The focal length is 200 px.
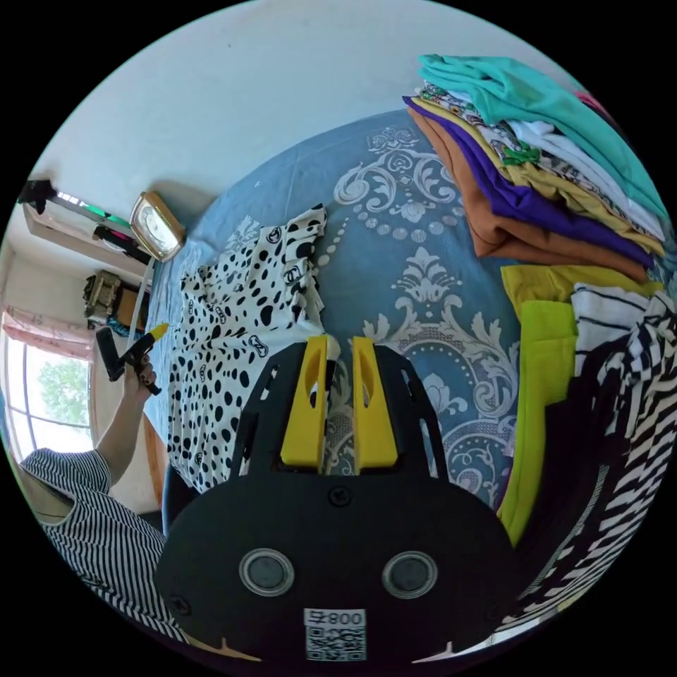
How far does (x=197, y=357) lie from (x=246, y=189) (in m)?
0.580

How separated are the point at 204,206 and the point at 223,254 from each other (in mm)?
615

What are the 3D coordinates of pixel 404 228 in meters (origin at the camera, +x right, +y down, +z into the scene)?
(0.091, -0.165, 0.244)

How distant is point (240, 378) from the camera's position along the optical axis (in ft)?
1.103

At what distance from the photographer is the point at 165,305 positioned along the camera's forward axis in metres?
0.724

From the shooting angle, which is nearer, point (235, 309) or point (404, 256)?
point (404, 256)

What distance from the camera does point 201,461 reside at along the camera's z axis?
0.366 metres

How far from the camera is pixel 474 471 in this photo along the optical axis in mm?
156

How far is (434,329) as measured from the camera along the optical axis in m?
0.205

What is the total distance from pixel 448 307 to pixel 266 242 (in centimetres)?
34.4

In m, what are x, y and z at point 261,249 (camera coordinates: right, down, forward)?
(-0.157, -0.190, 0.354)

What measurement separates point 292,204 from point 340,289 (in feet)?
0.906

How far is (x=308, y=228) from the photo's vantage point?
0.968 feet

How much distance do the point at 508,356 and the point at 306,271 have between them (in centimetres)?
28.8

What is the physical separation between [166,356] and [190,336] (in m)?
0.280

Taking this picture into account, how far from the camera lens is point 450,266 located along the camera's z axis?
0.680 feet

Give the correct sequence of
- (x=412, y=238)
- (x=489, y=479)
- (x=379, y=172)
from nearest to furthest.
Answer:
(x=489, y=479)
(x=412, y=238)
(x=379, y=172)

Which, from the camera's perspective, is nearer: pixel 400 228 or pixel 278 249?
pixel 400 228

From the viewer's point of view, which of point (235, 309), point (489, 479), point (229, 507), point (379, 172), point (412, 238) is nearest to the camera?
point (229, 507)

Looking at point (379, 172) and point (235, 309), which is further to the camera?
point (235, 309)

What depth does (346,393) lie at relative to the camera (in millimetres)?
240

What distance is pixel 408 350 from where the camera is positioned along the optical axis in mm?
214

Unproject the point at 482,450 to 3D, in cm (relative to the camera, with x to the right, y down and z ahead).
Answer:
(15.0, 11.2, 15.9)
